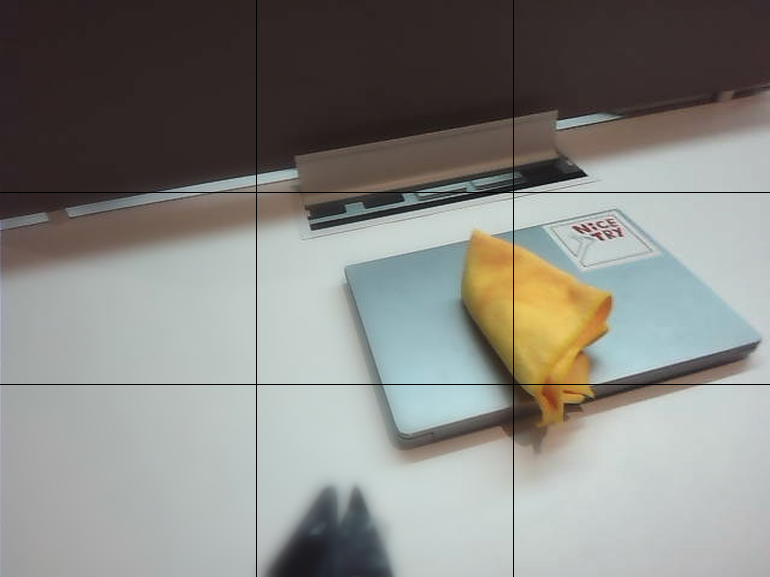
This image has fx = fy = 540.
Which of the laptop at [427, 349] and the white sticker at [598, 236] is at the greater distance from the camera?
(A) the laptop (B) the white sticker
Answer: B
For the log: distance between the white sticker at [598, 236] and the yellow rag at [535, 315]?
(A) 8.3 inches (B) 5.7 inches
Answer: A
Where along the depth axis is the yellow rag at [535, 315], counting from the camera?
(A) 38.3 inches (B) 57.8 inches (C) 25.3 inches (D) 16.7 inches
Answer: D
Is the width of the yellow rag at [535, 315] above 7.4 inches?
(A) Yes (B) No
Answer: B
